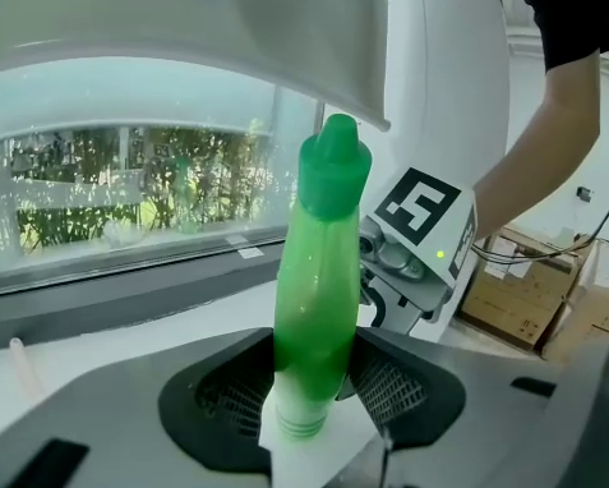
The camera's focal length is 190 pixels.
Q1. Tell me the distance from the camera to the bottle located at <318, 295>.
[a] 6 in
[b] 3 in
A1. b

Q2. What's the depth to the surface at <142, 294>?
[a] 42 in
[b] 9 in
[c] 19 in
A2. b

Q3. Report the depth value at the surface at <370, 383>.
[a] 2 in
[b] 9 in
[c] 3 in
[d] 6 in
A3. c

